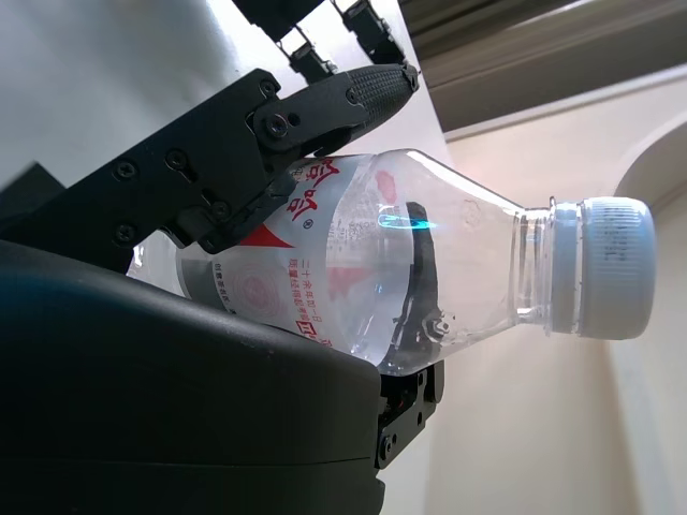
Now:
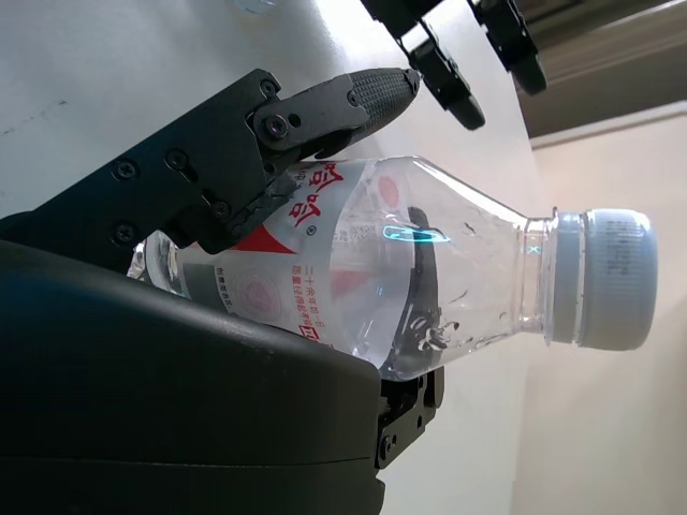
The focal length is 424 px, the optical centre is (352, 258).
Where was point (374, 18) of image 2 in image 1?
[251, 23]
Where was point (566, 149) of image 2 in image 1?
[475, 143]
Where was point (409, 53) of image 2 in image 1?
[289, 54]
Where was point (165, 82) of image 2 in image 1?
[29, 78]
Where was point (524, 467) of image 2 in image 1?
[442, 437]
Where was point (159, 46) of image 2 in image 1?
[19, 43]
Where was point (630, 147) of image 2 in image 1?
[529, 141]
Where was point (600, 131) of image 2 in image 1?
[504, 126]
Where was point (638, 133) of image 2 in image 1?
[535, 128]
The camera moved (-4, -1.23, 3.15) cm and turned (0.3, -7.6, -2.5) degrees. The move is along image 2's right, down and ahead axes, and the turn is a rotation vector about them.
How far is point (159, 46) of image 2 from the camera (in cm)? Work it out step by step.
In image 1: (19, 43)
Lens distortion: small
With the camera's turn undone = (19, 43) rotated by (-0.3, 7.6, 2.5) degrees = (111, 52)
Disparity in x = 111 - 159 = -48 px
Pixels from centre = 111 - 352 = -241 px
Depth = (focal length × move right - pixels from centre × move ahead) / disparity = (424 × (-4) - (-241) × 3.15) / (-48) = (-1696 - (-759.15)) / (-48) = -936.85 / (-48) = 19.5 cm
